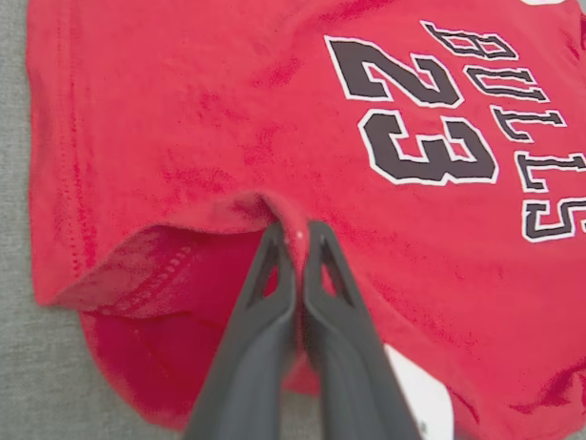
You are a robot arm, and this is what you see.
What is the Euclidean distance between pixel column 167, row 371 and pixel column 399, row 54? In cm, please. 20.7
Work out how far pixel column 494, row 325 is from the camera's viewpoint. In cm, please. 20.9
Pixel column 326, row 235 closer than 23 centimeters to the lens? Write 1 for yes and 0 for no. 1
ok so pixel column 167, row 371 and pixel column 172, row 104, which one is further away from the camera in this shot pixel column 172, row 104
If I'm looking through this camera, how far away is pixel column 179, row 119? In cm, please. 19.2
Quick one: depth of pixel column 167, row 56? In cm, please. 20.5
